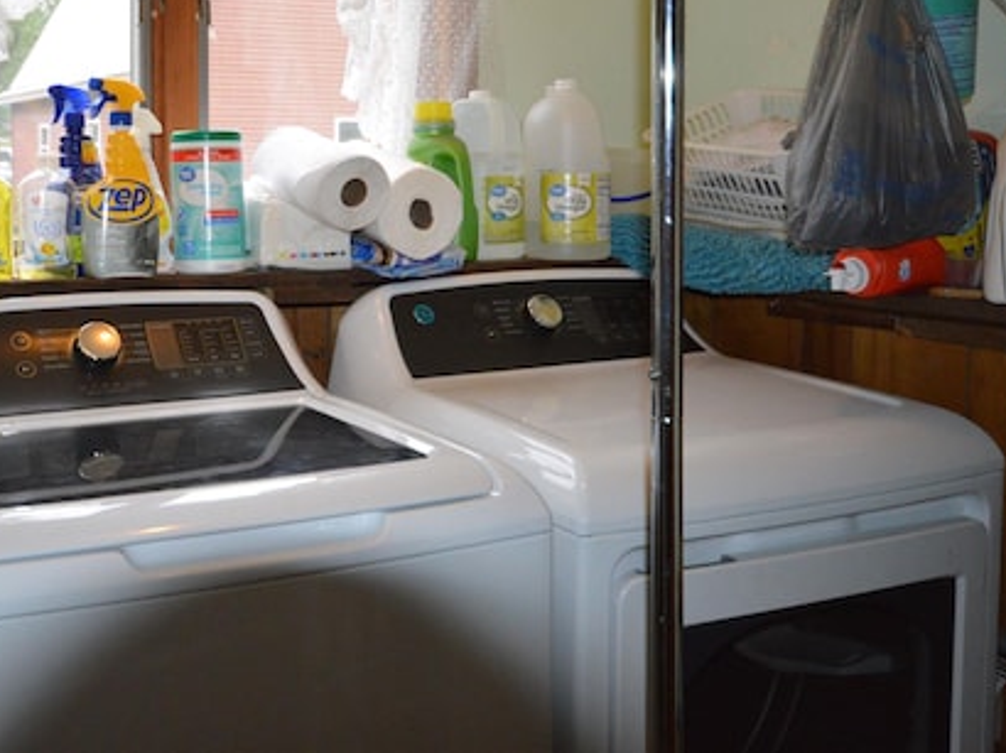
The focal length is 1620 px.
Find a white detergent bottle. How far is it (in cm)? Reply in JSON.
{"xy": [568, 177], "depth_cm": 253.9}
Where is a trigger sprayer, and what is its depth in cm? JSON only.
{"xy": [143, 143], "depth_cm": 243.8}
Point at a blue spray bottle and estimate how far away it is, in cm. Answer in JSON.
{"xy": [74, 155], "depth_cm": 234.5}
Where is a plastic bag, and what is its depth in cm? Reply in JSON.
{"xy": [877, 114], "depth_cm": 223.3}
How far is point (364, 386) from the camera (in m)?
2.27
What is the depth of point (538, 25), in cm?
296.0
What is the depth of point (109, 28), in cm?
270.5
